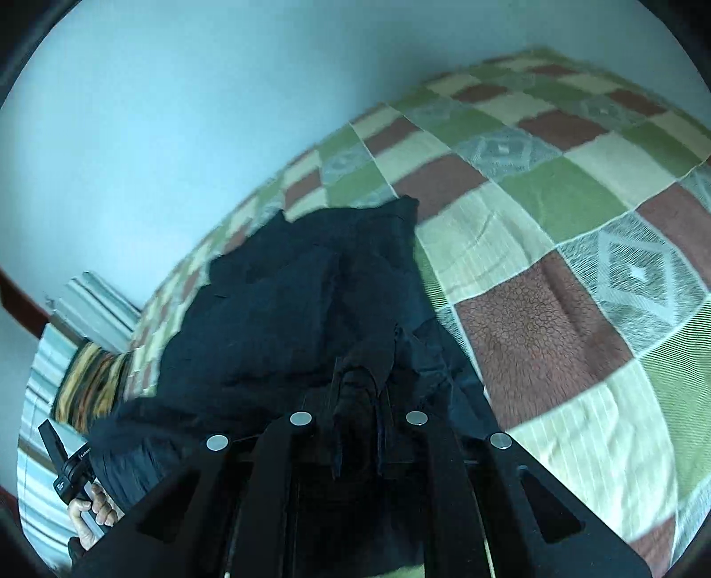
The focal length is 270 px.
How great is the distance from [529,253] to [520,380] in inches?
4.02

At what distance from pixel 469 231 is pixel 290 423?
22.0 centimetres

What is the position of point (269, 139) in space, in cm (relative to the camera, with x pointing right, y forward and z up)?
(-24.4, 62.2, 42.8)

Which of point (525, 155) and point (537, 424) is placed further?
point (525, 155)

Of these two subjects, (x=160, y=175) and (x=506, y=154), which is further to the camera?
(x=160, y=175)

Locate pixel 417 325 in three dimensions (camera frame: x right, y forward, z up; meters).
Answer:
(0.041, 0.187, -0.019)

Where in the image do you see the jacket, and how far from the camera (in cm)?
(284, 312), 24.2 cm

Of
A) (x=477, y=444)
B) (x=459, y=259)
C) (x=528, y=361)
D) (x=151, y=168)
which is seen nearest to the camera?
(x=477, y=444)

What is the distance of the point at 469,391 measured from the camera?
15.4 cm

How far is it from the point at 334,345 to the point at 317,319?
1.07 inches

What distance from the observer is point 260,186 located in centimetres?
69.9

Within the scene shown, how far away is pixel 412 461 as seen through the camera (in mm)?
67

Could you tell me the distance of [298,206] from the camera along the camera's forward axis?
464 millimetres

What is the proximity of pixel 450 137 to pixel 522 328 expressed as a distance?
0.302m

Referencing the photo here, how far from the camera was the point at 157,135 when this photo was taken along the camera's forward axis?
1.717 ft

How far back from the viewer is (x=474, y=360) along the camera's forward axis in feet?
0.561

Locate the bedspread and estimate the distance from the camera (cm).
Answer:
[555, 266], 16.5 cm

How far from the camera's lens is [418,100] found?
453 mm

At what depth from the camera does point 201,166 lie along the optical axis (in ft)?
2.111
